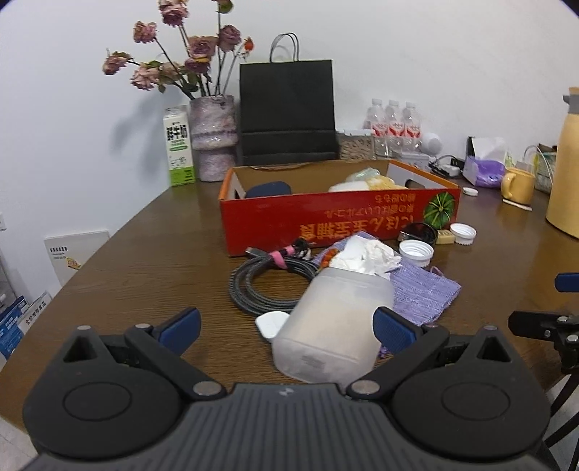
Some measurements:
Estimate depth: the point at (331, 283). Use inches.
7.7 in
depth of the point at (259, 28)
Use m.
0.634 m
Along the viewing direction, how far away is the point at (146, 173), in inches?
31.9 in
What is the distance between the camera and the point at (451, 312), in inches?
8.3 in
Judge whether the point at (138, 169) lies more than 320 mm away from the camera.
Yep
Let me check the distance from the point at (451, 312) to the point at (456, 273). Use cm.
7.5 cm
